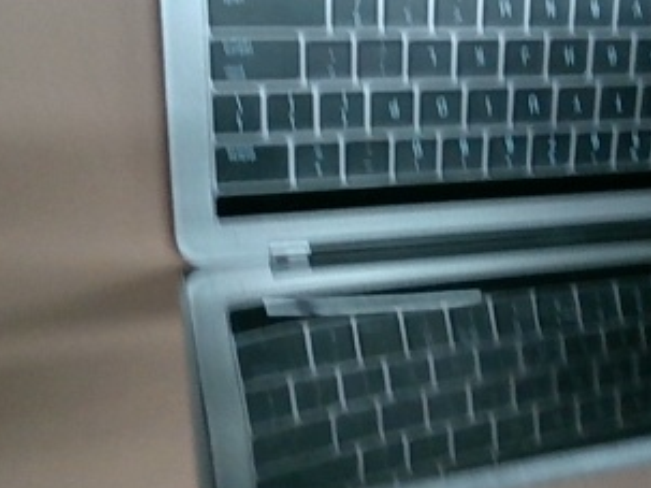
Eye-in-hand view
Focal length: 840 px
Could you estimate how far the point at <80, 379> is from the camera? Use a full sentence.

The estimated depth of the point at <80, 379> from the camera is 32.3 cm.

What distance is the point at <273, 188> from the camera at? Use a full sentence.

Along the camera's viewing axis, the point at <273, 188> is 30.8 cm out.

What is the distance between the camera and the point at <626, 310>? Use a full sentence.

In this image, the depth of the point at <626, 310> is roughly 33.6 cm.

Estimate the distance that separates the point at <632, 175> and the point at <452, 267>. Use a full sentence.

Measured in 3D, the distance from the point at <632, 175> to the point at <452, 267> is 8.6 cm.

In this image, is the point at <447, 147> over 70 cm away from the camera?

No

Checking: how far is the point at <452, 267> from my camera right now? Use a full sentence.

The picture puts the point at <452, 267> at a depth of 33.5 cm.

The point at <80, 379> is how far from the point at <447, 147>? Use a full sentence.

The straight-line distance between the point at <447, 147> and the point at <80, 379> is 16.4 cm.

